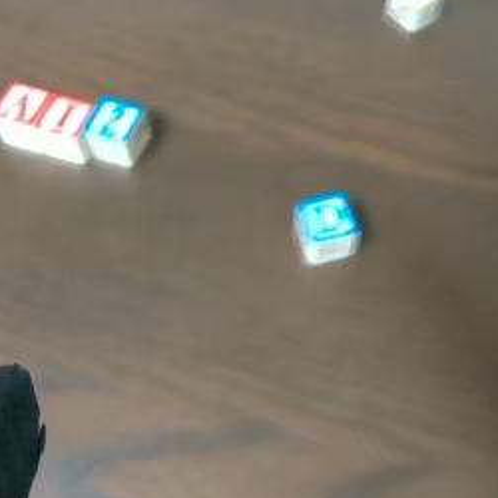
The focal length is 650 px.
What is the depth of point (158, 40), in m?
0.490
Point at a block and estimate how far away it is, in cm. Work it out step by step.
Position in the image: (329, 228)
Edge pixels: (319, 196), (336, 259)
Apparent size = sqrt((336 - 319)**2 + (259 - 196)**2) = 65 px
Real size ~ 4.0 cm
Depth = focal length * real size / apparent size = 650 * 4.0 / 65 = 40.0 cm
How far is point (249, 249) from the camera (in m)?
0.405
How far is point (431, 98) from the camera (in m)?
0.484
